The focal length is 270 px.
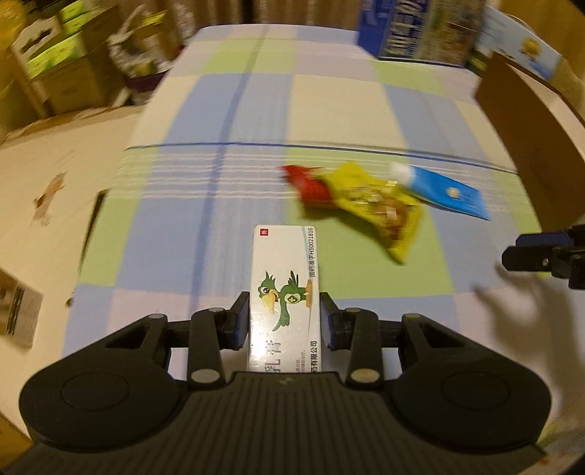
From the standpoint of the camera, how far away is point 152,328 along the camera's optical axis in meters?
0.082

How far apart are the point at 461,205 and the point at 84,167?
899 mm

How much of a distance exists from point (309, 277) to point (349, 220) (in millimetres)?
111

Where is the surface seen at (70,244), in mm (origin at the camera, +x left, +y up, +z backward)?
(520, -28, -508)

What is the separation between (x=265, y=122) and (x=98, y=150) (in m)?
0.671

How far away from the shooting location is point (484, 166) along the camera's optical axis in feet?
0.989

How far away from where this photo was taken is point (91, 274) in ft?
0.662

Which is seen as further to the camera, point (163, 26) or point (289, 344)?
point (163, 26)

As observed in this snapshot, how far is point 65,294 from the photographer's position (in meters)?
0.446

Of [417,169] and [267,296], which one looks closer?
[267,296]

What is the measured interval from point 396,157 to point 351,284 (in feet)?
0.561

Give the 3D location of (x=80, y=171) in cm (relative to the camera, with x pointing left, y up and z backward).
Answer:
(61.1, 18.3, -62.9)

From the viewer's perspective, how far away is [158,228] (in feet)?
0.757

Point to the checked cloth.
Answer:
(226, 109)

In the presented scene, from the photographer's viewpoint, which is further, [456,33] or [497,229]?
[456,33]

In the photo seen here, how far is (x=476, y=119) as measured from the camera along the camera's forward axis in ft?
1.191

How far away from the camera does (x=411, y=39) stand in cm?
39.8

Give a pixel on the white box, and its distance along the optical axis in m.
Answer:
(283,293), 0.144 m

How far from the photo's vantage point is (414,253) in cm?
22.8

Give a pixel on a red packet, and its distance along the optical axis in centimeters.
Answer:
[305, 182], 22.8 centimeters
